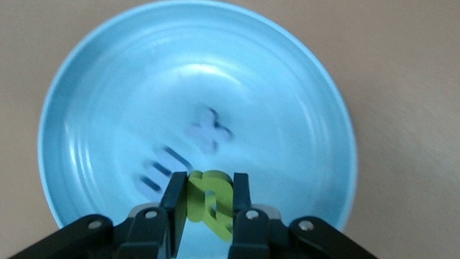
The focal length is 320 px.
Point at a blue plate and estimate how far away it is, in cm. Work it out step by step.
Pixel: (182, 84)
Endpoints: (42, 111), (347, 114)
Span in the image = sqrt((347 - 42)^2 + (114 - 111)^2) = 305 px
Actual span ≈ 18.4 cm
Distance = focal length * actual span / span in the image = 320 * 18.4 / 305 = 19.3 cm
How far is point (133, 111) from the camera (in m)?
0.213
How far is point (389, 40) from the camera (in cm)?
19.7
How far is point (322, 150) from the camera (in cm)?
19.6
